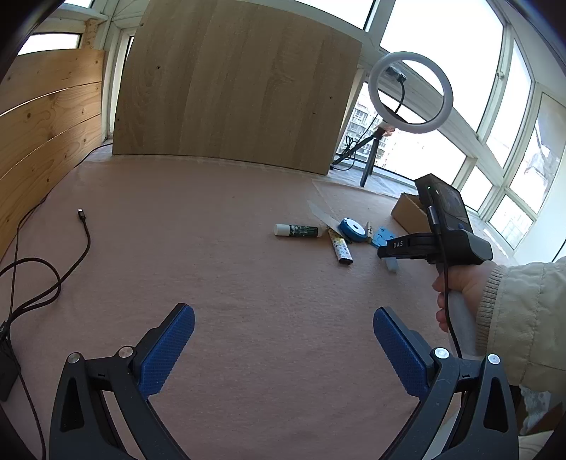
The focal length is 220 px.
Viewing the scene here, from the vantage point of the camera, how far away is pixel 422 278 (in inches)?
13.06

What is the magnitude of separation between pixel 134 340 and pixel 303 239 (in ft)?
0.83

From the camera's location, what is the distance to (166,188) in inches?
12.51

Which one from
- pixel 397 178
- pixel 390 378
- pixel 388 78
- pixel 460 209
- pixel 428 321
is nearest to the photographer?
pixel 390 378

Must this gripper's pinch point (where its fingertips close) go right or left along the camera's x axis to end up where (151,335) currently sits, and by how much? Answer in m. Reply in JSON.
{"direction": "left", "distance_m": 0.055}

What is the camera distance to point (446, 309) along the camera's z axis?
184 mm

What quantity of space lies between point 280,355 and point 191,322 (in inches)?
4.19

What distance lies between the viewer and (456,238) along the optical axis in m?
0.17

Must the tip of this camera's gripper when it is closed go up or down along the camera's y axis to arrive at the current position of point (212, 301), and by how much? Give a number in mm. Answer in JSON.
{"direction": "down", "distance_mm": 24}

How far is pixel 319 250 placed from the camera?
306mm

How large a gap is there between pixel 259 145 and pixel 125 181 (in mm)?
308

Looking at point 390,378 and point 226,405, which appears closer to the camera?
point 226,405

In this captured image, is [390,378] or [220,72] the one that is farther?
[220,72]

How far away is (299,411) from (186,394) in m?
0.09

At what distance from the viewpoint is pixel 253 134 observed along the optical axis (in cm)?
45.7

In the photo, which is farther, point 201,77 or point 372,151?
point 372,151

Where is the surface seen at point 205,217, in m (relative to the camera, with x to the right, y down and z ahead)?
(-0.111, -0.034, 0.291)

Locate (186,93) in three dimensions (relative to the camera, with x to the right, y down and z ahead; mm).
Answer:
(-212, -321, 357)

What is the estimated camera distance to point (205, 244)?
0.25 meters

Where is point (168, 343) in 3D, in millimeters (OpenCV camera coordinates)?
(-49, 43, 75)

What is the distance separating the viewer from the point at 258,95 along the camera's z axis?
0.41 meters

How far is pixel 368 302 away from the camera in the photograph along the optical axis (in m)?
0.25

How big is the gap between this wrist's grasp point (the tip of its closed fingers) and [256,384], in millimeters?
87

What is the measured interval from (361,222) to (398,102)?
1.841ft

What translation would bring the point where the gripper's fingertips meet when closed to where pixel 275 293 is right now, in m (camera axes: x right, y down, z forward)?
(-0.010, 0.021, 0.097)

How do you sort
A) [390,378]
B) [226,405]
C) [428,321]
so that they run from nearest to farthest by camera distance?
1. [226,405]
2. [390,378]
3. [428,321]

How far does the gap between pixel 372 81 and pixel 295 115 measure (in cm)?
26.3
